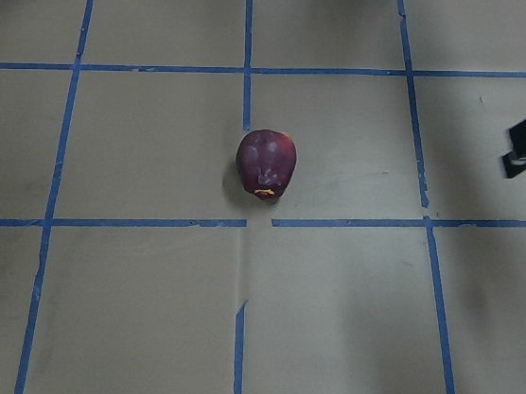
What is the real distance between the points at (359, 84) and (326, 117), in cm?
7.4
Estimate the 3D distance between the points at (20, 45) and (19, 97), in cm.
9.0
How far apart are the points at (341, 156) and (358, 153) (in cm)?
2.3
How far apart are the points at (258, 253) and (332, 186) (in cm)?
13.5
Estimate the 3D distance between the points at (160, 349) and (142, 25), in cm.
47.9
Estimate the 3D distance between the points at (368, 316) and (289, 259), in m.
0.12
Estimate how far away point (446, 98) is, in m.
0.96
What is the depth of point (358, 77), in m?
0.98
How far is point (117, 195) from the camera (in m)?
0.86
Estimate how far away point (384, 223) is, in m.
0.86
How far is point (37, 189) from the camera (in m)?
0.86
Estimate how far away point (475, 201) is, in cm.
88.5
